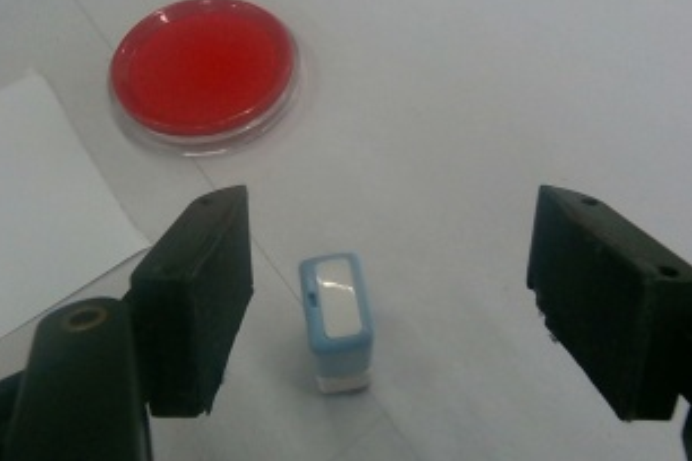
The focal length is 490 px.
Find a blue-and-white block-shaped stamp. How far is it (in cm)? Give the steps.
Pixel: (333, 281)
Edges: (308, 327), (369, 318)
Apparent span = √((369 − 308)² + (327 − 318)²) = 62 px
Real span ≈ 1.3 cm
Distance = focal length × real span / apparent span = 490 × 1.3 / 62 = 10.3 cm
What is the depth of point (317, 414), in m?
0.15
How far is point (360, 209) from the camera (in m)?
0.19
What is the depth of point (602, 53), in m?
0.23
